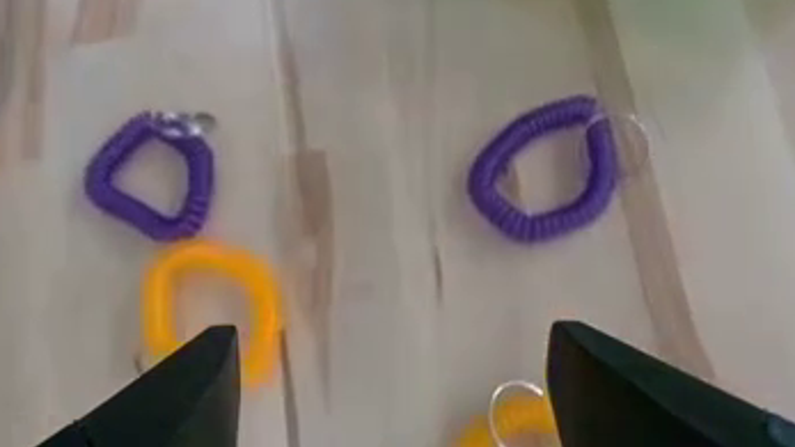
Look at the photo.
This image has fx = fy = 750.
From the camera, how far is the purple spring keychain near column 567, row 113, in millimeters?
I'd estimate 254 mm.
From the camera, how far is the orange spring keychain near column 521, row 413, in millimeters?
I'd estimate 230 mm.
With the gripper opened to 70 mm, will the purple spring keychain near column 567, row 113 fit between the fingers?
Yes.
